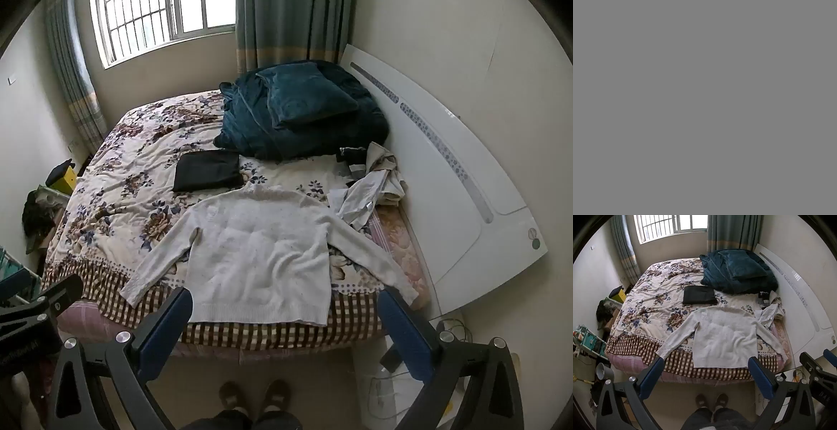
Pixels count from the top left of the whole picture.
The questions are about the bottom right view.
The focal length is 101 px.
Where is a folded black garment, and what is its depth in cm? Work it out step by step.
Location: (699, 295)
Edges: (683, 294), (714, 294)
Size in pixels = 714 − 683 = 31 px
Actual size ≈ 30.7 cm
Distance from the camera = focal length × actual size ÷ size in pixels = 101 × 30.7 ÷ 31 = 100.0 cm
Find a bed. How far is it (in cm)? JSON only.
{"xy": [642, 307], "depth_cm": 90.9}
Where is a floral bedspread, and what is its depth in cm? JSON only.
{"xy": [652, 304], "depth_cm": 92.8}
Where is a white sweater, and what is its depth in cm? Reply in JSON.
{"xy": [724, 337], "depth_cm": 73.3}
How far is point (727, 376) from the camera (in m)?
0.610
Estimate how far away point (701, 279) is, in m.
1.130
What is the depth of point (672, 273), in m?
1.214
